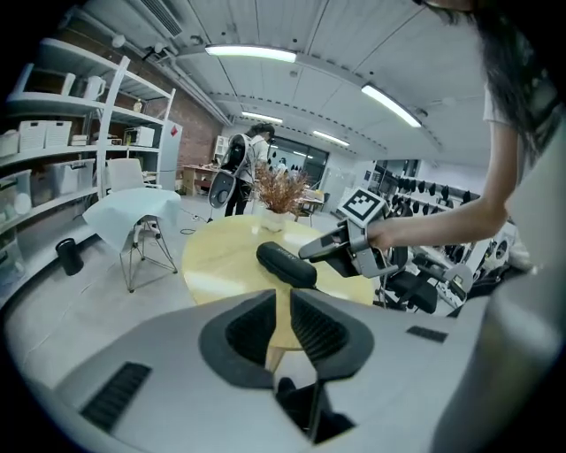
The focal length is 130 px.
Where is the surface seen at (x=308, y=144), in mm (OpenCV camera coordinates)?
(904, -2997, 4509)

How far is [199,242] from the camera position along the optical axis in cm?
33.8

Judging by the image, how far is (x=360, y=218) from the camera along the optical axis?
211 millimetres

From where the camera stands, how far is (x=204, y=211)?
7.793 feet

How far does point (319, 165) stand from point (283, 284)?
206.22 inches

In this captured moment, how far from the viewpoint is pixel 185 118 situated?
7.316 ft

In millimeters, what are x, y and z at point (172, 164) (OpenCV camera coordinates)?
(-1978, -1071, 1823)

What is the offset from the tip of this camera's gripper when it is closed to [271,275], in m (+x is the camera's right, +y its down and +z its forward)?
(-0.039, 0.068, 0.195)

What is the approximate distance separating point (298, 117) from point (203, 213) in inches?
132.98

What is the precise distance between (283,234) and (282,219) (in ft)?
0.198

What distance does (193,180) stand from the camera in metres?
2.913

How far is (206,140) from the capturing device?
11.565ft

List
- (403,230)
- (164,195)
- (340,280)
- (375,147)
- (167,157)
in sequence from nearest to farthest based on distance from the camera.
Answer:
(403,230), (340,280), (164,195), (167,157), (375,147)

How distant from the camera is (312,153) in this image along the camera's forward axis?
4632 mm

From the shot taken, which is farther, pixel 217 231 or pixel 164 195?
pixel 164 195

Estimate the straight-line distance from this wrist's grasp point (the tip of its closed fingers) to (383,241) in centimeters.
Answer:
20.4

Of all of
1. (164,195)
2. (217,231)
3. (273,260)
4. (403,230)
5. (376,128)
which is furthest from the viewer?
(376,128)

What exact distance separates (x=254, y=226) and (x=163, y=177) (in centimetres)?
236.0

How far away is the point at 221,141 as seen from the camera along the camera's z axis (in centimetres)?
397.1

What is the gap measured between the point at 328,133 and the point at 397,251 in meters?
4.231

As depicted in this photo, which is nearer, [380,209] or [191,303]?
[380,209]

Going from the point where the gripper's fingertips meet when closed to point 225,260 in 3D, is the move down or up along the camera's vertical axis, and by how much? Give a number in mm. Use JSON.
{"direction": "down", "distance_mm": 36}

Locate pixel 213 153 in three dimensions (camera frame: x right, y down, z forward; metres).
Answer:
(-2.595, -2.627, 4.241)

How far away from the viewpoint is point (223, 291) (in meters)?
0.227

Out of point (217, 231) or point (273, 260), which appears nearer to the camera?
point (273, 260)

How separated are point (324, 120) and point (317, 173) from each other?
2.016 metres

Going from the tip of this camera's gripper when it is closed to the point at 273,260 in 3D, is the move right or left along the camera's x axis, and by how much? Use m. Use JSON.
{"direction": "left", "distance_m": 0.031}
